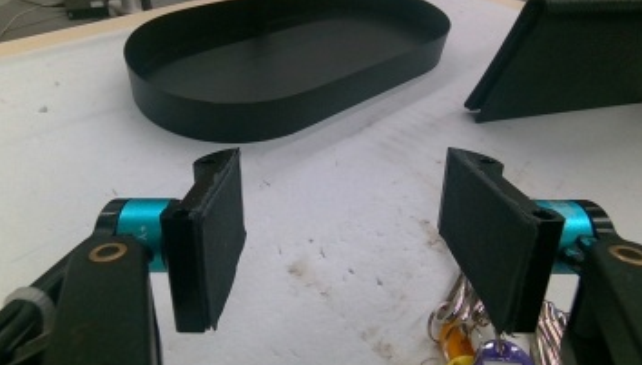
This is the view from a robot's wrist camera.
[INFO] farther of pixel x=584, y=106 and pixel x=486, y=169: pixel x=584, y=106
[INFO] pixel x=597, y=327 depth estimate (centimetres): 6.9
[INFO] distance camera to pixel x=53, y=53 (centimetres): 31.0
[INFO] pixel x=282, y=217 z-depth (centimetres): 20.9
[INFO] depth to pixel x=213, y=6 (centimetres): 33.2
